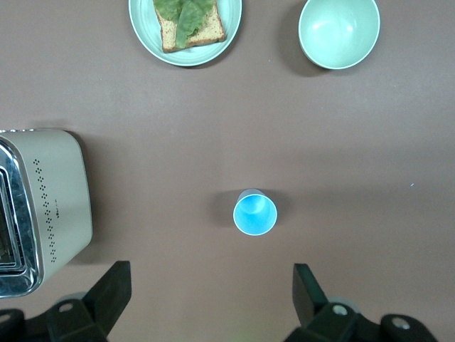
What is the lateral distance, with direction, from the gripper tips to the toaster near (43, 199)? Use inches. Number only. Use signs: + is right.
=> -10.8
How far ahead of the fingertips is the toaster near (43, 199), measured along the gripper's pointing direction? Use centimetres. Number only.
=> 25.4
